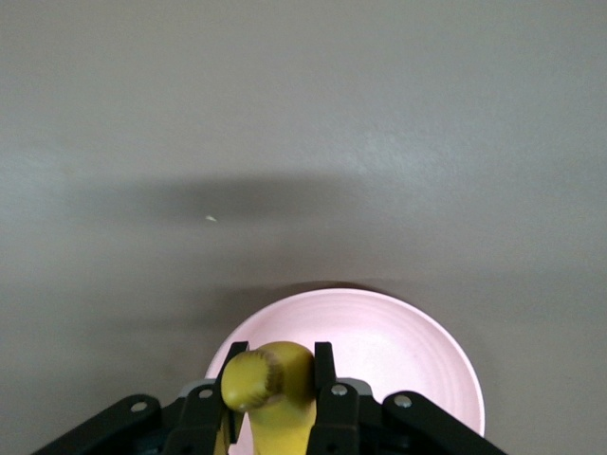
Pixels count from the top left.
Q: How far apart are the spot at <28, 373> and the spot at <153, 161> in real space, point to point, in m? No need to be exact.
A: 0.20 m.
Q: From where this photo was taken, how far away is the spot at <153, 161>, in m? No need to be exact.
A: 0.26 m.
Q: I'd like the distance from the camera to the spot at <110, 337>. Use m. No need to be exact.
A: 0.28 m.
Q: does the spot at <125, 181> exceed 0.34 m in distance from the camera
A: No.
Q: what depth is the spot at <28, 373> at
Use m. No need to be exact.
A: 0.29 m.
